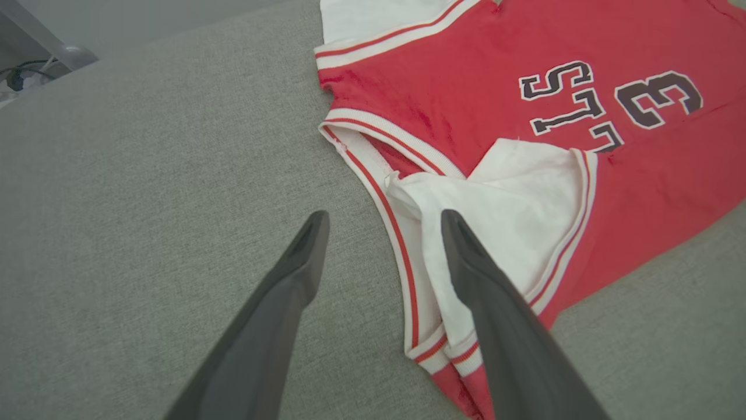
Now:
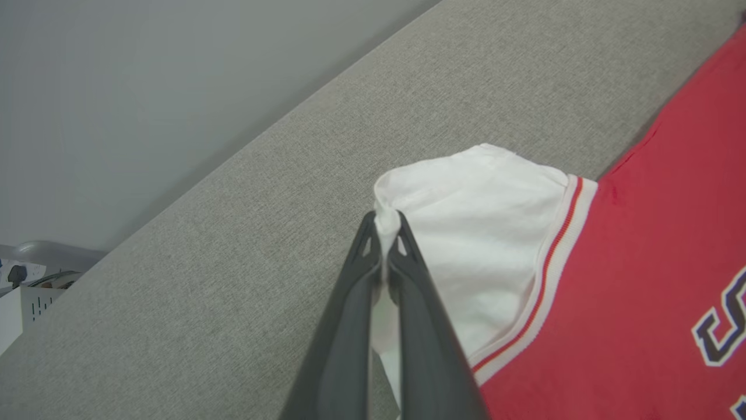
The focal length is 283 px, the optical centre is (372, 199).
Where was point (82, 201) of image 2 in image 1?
[138, 29]
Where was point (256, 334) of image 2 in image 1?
[279, 83]
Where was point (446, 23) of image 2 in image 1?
out of view
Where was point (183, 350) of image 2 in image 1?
[220, 82]
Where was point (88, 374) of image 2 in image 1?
[136, 86]
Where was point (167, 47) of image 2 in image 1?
out of view
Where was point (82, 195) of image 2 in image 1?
[140, 23]
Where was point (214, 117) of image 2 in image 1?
out of view
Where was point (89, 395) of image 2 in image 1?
[132, 98]
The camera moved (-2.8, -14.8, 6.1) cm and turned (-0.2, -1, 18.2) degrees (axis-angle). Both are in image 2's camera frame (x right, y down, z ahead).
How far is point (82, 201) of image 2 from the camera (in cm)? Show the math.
In image 1: (138, 29)
Lens distortion: too large to triangulate
Depth ~ 38.0 cm
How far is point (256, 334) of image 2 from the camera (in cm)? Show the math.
In image 1: (279, 83)
Lens distortion: small
Corrected for the turn = (279, 83) rotated by (0.2, 1, -18.2) degrees = (253, 117)
Disparity in y = 117 - 334 = -217 px
Pixels from centre = 117 - 199 = -82 px
Depth = (focal length * move down - pixels from centre * move ahead) / disparity = (283 * (-14.8) - (-82) * 6.1) / (-217) = (-4188.4 - (-500.2)) / (-217) = -3688.2 / (-217) = 17.0 cm
